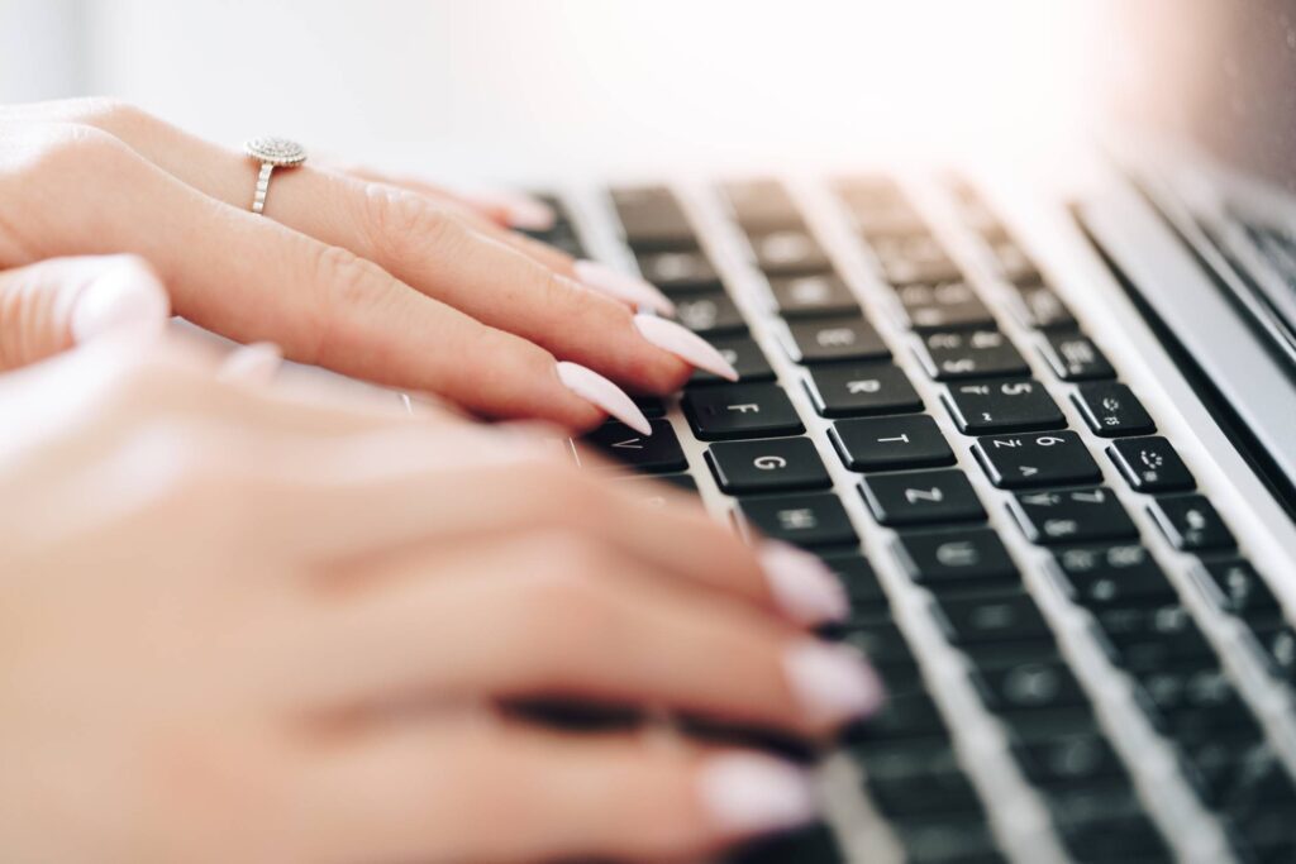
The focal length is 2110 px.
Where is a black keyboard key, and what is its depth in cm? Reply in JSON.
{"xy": [1072, 516], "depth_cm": 25.3}
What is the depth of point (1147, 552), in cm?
24.8
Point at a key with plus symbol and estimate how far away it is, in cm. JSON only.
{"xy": [1035, 461], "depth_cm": 26.3}
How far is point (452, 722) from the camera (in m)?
0.22
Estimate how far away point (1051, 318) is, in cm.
29.8
